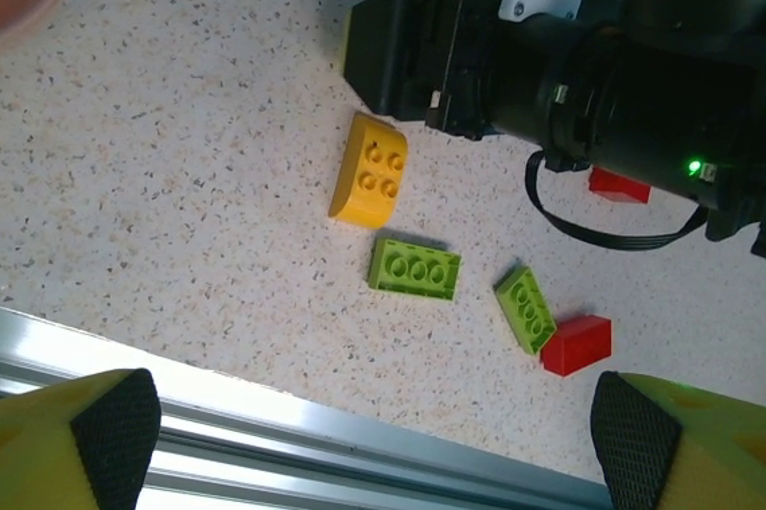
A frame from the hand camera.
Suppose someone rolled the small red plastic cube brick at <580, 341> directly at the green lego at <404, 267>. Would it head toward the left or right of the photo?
Left.
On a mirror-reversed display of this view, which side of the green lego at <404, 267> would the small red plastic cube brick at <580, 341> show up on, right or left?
Left.
